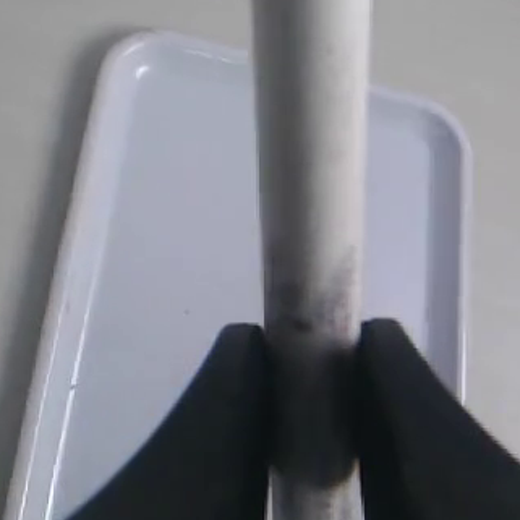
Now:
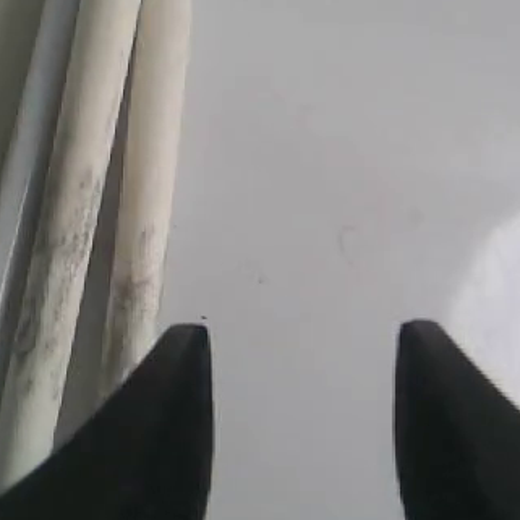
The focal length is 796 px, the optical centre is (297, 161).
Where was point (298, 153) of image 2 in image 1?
[219, 215]
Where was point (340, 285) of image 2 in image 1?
[253, 295]
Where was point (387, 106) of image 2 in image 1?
hidden
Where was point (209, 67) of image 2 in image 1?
[161, 167]
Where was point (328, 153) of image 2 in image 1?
[237, 214]
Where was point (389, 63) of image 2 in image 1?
hidden
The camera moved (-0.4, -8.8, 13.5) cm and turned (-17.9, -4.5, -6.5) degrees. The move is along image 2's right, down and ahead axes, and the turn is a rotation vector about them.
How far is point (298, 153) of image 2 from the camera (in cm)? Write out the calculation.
In image 1: (219, 215)
Lens distortion: small
With the camera's turn undone = (219, 215) rotated by (17.9, 4.5, 6.5) degrees = (289, -43)
Shift in y = -43 - 153 = -196 px
Pixels from centre = -43 - 161 = -204 px
Depth = (focal length * move down - pixels from centre * move ahead) / shift = (796 * (-8.8) - (-204) * 13.5) / (-196) = (-7004.8 - (-2754)) / (-196) = -4250.8 / (-196) = 21.7 cm
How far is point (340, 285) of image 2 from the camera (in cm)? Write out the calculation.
In image 1: (253, 295)
Lens distortion: small
With the camera's turn undone = (253, 295) rotated by (17.9, 4.5, 6.5) degrees = (315, 42)
Shift in y = 42 - 285 = -243 px
Pixels from centre = 42 - 161 = -119 px
Depth = (focal length * move down - pixels from centre * move ahead) / shift = (796 * (-8.8) - (-119) * 13.5) / (-243) = (-7004.8 - (-1606.5)) / (-243) = -5398.3 / (-243) = 22.2 cm
